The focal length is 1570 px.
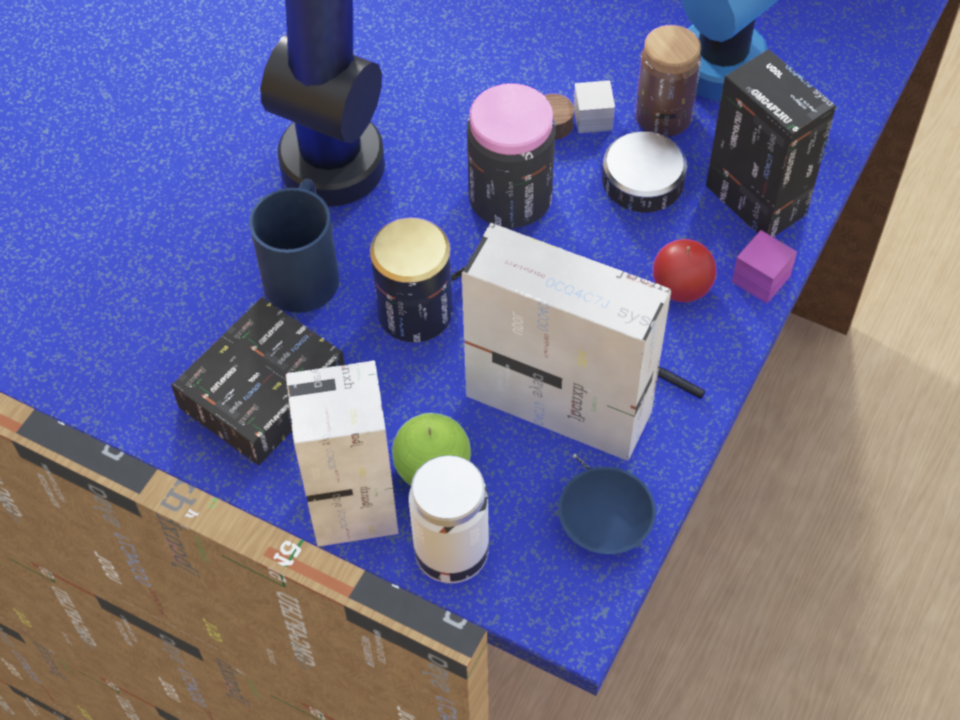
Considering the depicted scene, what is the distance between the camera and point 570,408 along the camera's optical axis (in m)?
1.419

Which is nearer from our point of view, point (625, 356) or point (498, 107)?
point (625, 356)

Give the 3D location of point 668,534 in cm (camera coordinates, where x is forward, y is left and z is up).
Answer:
(140.9, -17.0, -15.7)

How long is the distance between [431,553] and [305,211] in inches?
15.06

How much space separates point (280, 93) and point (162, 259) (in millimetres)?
213

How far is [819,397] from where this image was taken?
237.9 centimetres

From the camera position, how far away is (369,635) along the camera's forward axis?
2.490 ft

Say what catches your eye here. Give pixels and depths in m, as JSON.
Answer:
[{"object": "can", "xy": [412, 279], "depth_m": 1.430}, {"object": "jar", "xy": [510, 155], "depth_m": 1.498}]

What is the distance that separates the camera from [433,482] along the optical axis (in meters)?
1.299

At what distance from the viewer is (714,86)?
166.1 centimetres

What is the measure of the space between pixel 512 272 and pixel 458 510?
0.204 meters

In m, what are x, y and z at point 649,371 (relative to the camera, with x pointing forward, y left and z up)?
(1.364, -0.148, -0.010)

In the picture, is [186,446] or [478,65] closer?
[186,446]

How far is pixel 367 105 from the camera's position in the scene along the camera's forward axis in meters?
1.540

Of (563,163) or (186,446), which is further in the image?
(563,163)

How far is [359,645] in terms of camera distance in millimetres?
779

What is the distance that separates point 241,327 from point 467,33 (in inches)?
18.53

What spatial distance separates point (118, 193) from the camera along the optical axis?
1.625 metres
